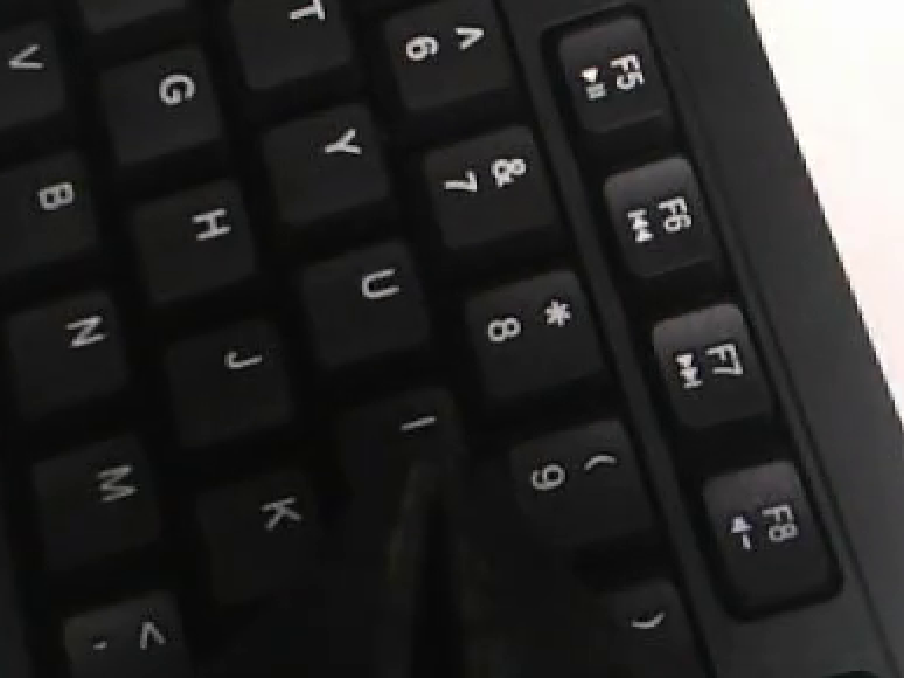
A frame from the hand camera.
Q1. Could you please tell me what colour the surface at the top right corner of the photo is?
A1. White or very pale

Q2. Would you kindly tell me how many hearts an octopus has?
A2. An octopus has three hearts.

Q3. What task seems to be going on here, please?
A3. Possibly pressing a keyboard key

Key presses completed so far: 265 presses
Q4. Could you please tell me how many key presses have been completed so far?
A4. So far, 265 key presses have been completed.

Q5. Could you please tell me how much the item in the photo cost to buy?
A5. Can't tell from the photo

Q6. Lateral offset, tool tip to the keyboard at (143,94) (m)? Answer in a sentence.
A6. The lateral move that lines the hand up with the keyboard at (143,94) is 0.037 metres left.

